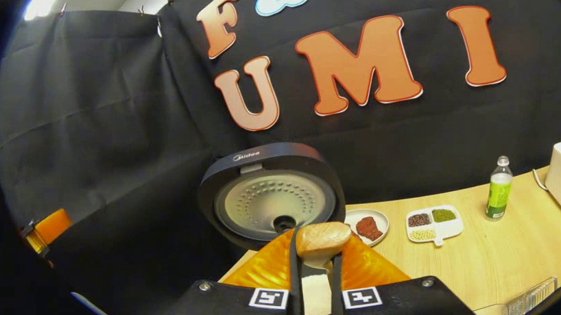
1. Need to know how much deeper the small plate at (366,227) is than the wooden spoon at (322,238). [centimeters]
49.2 cm.
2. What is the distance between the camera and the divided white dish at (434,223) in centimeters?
48.3 cm.
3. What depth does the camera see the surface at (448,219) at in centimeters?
46.7 cm.
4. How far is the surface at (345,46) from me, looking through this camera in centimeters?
58.4 cm.
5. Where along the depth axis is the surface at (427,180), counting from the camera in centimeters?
64.5 cm.
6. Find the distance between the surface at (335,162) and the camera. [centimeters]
78.7 cm.
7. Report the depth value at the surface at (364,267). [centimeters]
9.1 cm.
